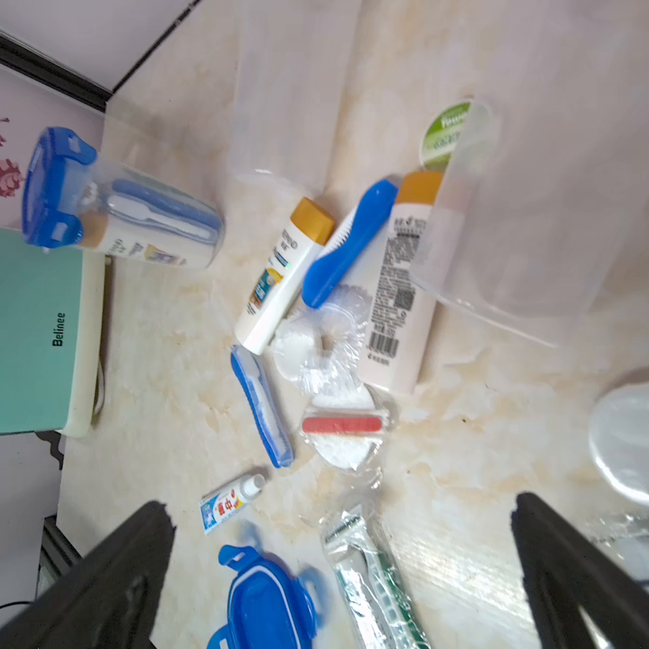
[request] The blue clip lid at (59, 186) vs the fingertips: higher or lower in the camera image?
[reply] higher
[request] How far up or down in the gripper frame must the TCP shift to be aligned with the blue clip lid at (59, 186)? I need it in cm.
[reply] 4.6 centimeters up
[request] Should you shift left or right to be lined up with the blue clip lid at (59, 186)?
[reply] left
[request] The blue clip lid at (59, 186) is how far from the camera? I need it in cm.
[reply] roughly 26.0 centimeters
